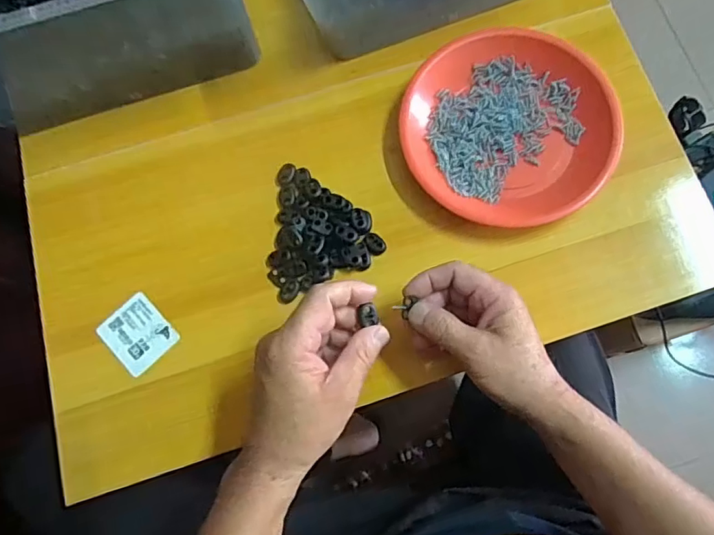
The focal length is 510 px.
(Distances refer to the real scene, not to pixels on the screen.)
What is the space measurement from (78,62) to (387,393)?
0.389 meters

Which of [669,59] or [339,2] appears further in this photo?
[669,59]

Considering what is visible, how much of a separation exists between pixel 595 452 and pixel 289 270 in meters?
0.286

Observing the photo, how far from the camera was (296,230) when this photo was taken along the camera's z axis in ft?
1.525

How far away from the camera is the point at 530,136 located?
0.459 metres

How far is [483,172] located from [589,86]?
127 mm

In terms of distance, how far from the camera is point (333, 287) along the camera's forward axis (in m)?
0.363

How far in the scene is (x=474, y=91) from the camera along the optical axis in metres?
0.477

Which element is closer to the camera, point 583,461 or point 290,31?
point 583,461

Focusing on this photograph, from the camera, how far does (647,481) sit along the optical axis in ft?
1.080

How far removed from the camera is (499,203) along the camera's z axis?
44.3cm

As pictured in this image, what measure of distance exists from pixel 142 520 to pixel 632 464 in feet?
1.359

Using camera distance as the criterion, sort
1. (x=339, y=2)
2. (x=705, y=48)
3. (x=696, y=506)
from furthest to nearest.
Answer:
(x=705, y=48) > (x=339, y=2) > (x=696, y=506)

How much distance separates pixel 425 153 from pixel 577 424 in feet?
0.856

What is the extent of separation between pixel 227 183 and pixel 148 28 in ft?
0.482

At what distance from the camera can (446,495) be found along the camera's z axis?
0.454 m

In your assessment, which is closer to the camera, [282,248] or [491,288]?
[491,288]

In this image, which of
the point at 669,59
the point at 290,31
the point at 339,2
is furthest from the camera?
the point at 669,59

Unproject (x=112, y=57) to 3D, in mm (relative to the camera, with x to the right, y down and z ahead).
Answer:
(-209, -184, 482)

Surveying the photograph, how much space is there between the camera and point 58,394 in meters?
0.477

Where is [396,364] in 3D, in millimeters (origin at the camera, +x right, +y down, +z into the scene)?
(35, 81, 431)

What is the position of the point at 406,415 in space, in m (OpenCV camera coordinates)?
(0.096, 0.276, 0.961)

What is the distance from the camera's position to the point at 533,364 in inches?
13.77
